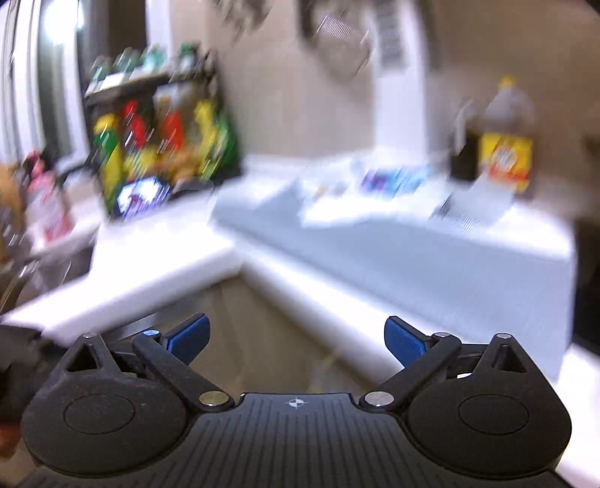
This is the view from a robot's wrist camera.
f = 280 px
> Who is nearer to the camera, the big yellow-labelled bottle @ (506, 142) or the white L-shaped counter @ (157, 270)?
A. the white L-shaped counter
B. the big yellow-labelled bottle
A.
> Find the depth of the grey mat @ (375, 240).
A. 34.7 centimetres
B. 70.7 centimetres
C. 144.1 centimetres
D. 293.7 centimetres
A.
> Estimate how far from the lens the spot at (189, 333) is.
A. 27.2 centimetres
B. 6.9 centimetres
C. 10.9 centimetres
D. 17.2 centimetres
C.
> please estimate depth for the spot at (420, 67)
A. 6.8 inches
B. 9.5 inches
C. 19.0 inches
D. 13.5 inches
C.
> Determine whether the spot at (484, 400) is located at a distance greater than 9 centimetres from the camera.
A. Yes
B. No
B.
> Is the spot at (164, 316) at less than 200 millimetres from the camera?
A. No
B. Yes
A.
